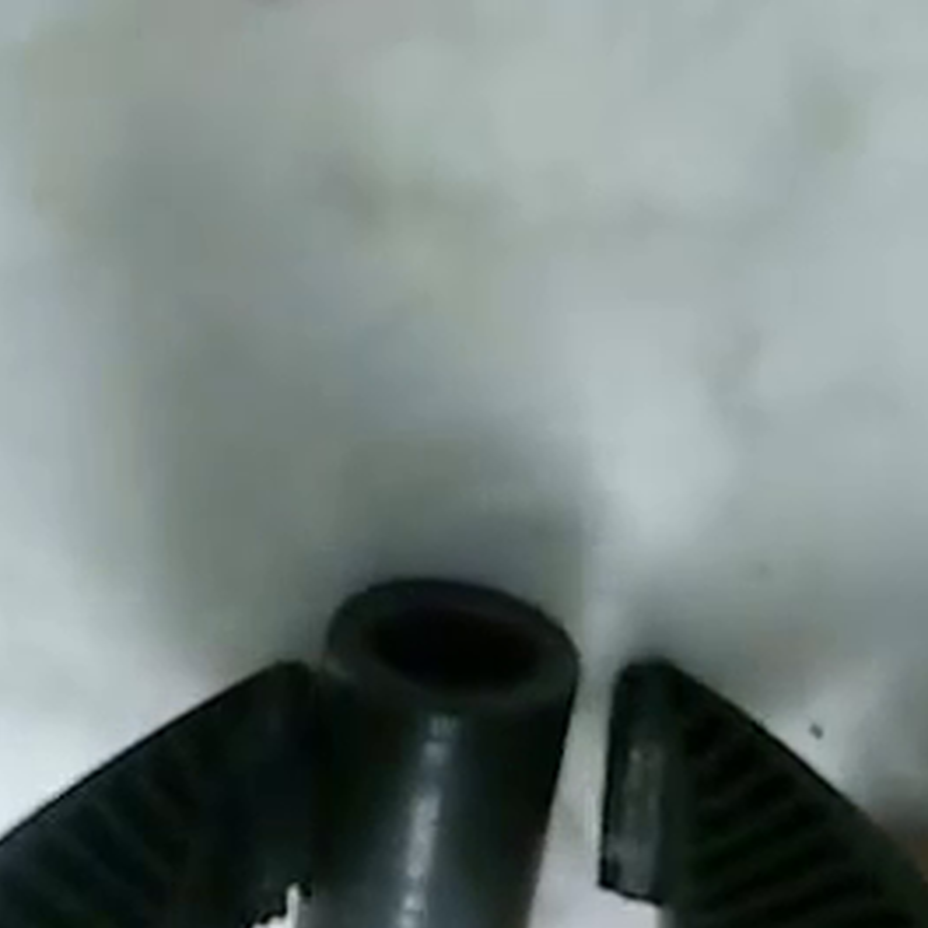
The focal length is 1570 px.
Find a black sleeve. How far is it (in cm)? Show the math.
Location: (442, 880)
Endpoints: (318, 816), (542, 857)
Size in the image = √((542 − 318)² + (857 − 816)²) = 228 px
Physical size ≈ 1.7 cm
Distance from the camera = focal length × physical size / size in the image = 1570 × 1.7 / 228 = 11.7 cm
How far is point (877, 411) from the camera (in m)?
0.111
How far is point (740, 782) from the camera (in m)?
0.108
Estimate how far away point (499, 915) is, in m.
0.119
